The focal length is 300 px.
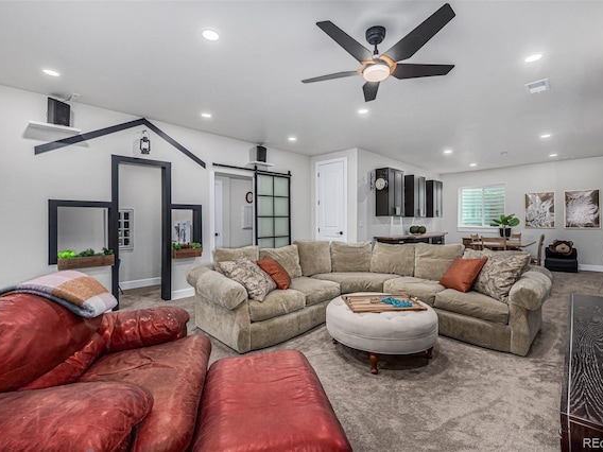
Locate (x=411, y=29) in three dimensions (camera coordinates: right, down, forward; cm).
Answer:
(84, -149, 225)

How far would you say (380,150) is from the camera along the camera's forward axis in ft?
20.1

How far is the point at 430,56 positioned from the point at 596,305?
224 cm

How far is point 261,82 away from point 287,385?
287 cm

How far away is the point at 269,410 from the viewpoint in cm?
122

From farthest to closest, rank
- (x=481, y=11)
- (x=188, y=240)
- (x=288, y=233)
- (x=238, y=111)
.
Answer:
(x=288, y=233) > (x=188, y=240) > (x=238, y=111) > (x=481, y=11)

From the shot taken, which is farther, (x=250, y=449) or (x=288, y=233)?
(x=288, y=233)

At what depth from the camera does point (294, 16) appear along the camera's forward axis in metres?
2.13

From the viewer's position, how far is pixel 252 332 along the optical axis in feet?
9.11

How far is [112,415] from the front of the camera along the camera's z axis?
2.97ft

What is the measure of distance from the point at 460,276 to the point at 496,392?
51.6 inches

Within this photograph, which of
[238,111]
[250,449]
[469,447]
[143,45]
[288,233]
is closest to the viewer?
[250,449]

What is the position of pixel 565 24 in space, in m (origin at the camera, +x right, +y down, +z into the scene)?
(1.95, -1.48, 2.15)

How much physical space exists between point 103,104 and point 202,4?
2.54 meters

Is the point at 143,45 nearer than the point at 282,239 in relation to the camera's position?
Yes

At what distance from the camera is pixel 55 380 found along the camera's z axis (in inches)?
49.3

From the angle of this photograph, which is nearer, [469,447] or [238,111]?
[469,447]

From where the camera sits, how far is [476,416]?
6.03 feet

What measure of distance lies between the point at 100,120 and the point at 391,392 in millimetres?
4496

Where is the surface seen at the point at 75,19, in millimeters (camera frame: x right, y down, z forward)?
(-1621, -1487, 2232)

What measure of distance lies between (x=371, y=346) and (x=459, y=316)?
1.19m

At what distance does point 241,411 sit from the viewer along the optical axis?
121 cm

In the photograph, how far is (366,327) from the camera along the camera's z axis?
93.3 inches
